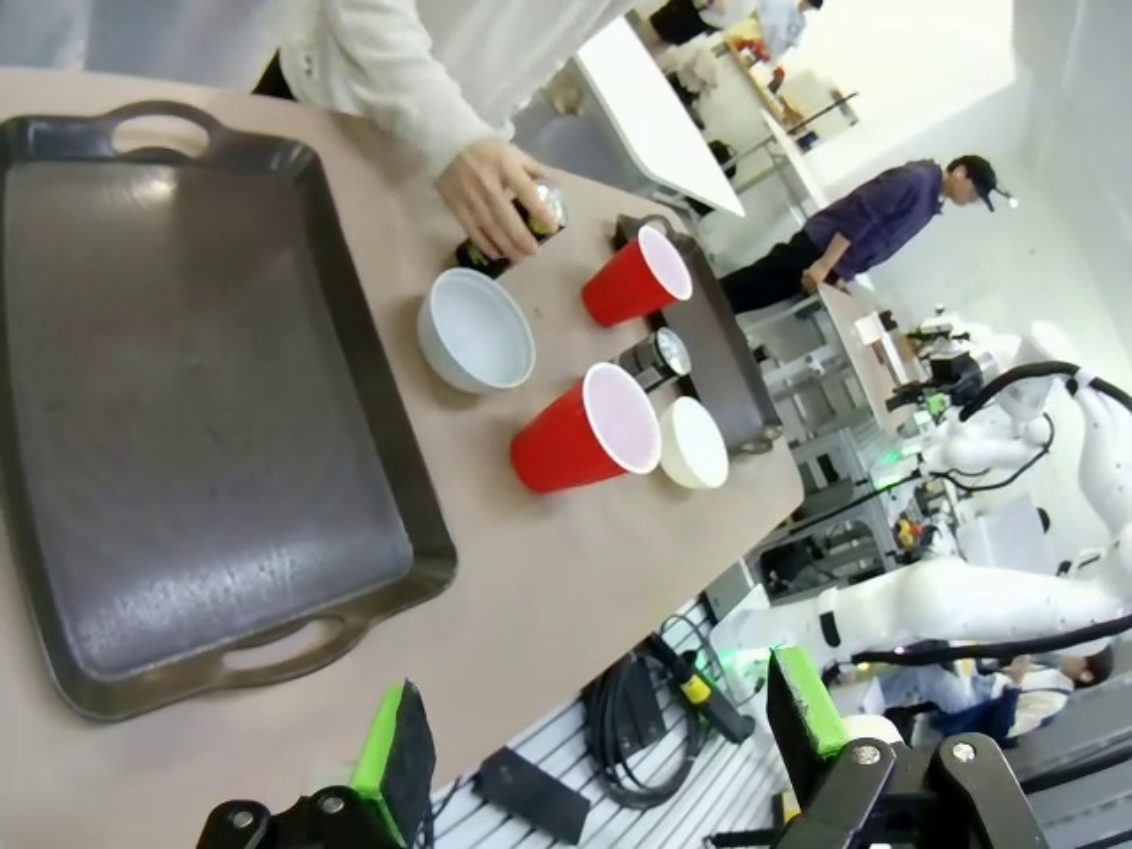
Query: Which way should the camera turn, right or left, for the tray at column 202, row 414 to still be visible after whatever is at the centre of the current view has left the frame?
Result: left
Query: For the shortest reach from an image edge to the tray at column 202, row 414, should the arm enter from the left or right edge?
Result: left
